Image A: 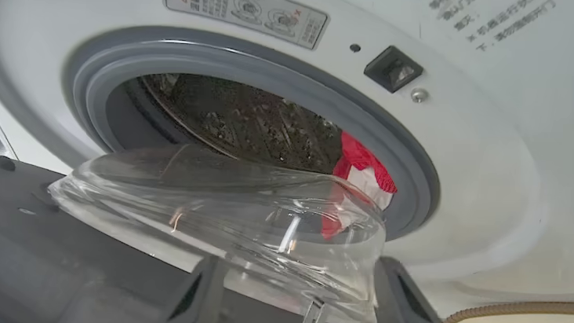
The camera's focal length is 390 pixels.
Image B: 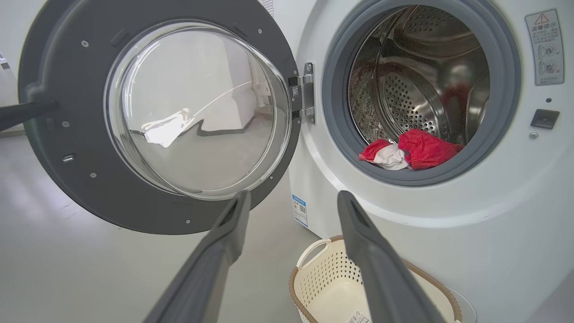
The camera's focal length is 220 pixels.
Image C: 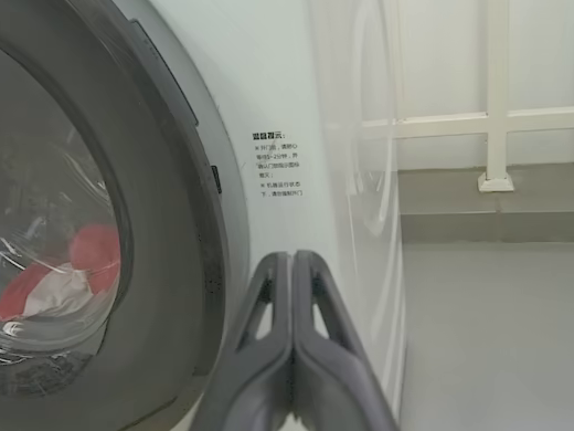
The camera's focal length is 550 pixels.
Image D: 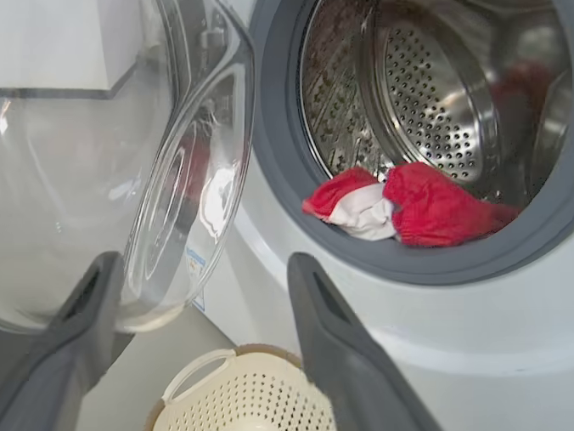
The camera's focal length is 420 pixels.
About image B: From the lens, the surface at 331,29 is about 16 in away.
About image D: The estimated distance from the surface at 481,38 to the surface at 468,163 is 7 in.
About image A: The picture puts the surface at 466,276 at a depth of 15 in.
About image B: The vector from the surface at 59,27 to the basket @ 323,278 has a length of 25 in.
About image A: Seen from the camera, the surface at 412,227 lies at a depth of 14 in.
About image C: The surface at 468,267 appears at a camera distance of 42 in.
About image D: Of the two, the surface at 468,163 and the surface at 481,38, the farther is the surface at 468,163.
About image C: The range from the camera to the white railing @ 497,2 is 40 in.
